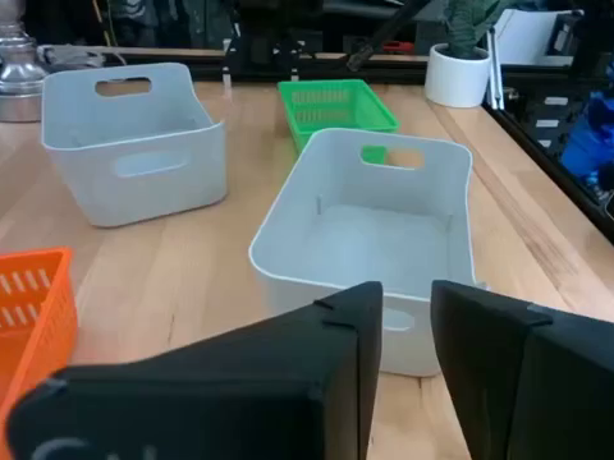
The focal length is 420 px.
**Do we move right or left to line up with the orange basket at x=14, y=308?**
My answer: left.

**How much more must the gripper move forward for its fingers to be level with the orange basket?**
That'd be 0.145 meters.

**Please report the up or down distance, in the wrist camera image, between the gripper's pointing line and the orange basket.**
It's 0.086 meters down.

